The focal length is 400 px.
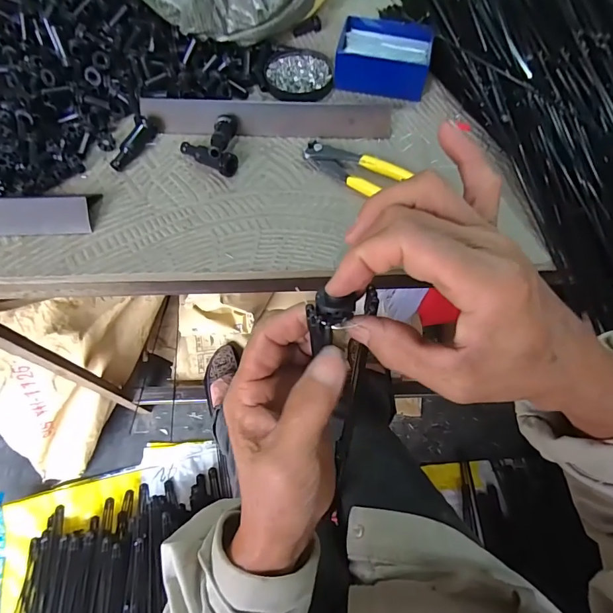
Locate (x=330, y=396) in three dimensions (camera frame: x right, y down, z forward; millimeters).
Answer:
(11, 41, 178)

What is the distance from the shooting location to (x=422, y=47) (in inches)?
19.33

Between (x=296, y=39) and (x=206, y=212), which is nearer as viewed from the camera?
(x=206, y=212)

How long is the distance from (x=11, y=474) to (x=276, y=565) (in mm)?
1221

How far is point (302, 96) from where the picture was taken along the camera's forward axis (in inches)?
19.46

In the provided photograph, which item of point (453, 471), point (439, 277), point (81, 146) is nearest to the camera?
point (439, 277)

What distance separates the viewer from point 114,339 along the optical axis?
87.3 cm

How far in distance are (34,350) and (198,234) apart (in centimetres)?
47.9

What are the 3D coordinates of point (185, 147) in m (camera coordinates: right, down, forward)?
(-0.133, -0.175, 0.434)

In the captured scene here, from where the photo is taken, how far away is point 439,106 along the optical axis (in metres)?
0.490

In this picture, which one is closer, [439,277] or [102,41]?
[439,277]

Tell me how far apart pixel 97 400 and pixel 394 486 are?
73.3 cm

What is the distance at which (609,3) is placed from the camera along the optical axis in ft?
1.397

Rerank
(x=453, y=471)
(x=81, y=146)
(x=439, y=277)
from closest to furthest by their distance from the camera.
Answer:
1. (x=439, y=277)
2. (x=81, y=146)
3. (x=453, y=471)

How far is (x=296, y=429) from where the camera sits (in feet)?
0.571

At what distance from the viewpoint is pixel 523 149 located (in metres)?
0.418

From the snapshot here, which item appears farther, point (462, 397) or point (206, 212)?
point (206, 212)

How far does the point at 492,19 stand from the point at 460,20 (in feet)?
0.115

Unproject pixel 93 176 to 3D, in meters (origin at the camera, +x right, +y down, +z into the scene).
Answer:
(-0.232, -0.141, 0.431)

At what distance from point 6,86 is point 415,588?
70.2 cm

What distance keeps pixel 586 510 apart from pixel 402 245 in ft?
0.867

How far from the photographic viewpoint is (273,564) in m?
0.201

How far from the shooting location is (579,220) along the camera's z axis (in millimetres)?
381
